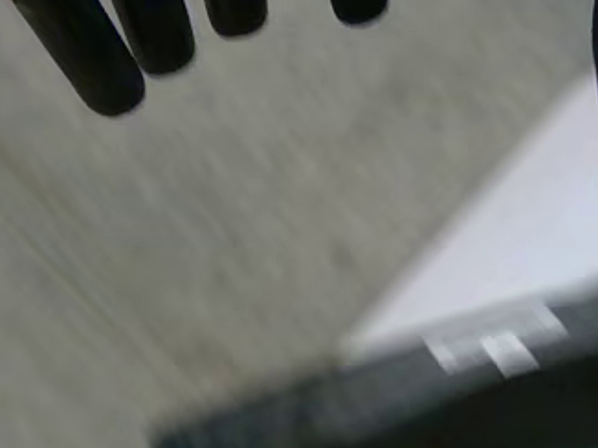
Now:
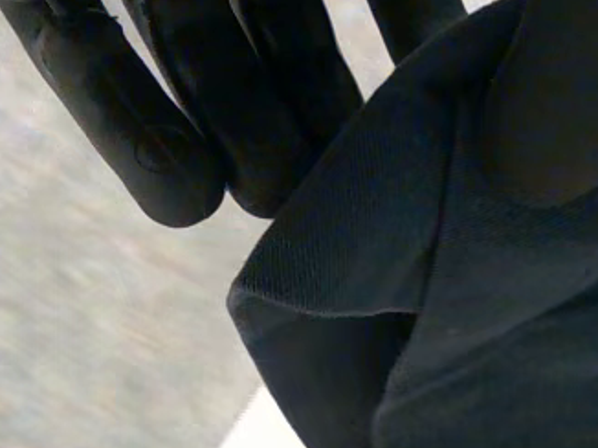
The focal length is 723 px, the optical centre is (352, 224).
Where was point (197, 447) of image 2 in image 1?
out of view
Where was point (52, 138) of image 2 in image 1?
out of view
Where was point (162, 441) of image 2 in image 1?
out of view
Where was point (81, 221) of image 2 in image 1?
out of view
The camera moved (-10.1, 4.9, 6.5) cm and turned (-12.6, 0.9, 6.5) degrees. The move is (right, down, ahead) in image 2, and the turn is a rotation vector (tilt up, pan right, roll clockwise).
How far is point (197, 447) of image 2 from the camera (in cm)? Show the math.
In image 1: out of view, so can't triangulate
Depth: about 61.8 cm
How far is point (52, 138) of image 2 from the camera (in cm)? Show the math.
In image 1: out of view, so can't triangulate
Depth: about 55.1 cm
